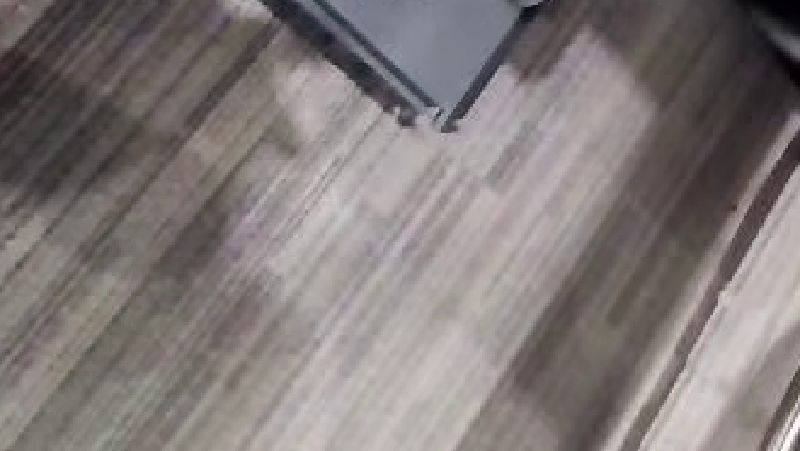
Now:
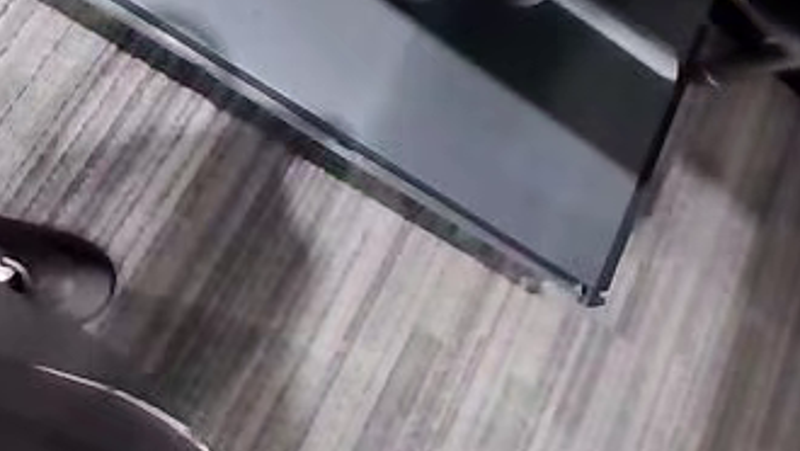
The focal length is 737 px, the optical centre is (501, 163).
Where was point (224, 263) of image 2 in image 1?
[58, 11]
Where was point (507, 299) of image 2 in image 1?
[375, 125]
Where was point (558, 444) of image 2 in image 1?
[402, 276]
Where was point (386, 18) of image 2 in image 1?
out of view
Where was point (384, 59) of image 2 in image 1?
out of view
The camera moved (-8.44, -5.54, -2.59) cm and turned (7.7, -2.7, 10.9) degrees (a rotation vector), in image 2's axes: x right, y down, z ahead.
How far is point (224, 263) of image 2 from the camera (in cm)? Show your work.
Same point in image 1: (58, 11)
Lens distortion: small
Corrected for the turn = (58, 11) rotated by (-7.7, 2.7, -10.9) degrees = (98, 194)
Disparity in x = 98 − 224 = -126 px
Pixels from centre = 98 − 501 = -403 px
Depth = (focal length × move right − pixels from centre × move ahead) / disparity = (737 × (-8.44) − (-403) × (-2.59)) / (-126) = (-6220.28 − 1043.77) / (-126) = -7264.05 / (-126) = 57.7 cm
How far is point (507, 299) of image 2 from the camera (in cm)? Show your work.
Same point in image 1: (375, 125)
Lens distortion: small
Corrected for the turn = (375, 125) rotated by (-7.7, 2.7, -10.9) degrees = (414, 245)
Disparity in x = 414 − 507 = -93 px
Pixels from centre = 414 − 501 = -87 px
Depth = (focal length × move right − pixels from centre × move ahead) / disparity = (737 × (-8.44) − (-87) × (-2.59)) / (-93) = (-6220.28 − 225.33) / (-93) = -6445.61 / (-93) = 69.3 cm
